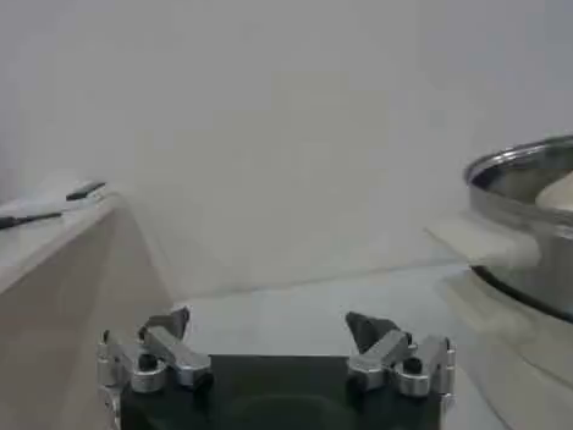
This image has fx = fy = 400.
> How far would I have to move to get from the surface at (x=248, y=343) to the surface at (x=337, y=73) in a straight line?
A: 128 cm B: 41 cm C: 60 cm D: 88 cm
B
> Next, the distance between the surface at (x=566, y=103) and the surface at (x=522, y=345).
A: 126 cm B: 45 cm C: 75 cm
B
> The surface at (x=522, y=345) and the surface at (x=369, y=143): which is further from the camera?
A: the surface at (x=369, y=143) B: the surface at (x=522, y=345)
A
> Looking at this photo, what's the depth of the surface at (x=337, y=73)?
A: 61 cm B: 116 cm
A
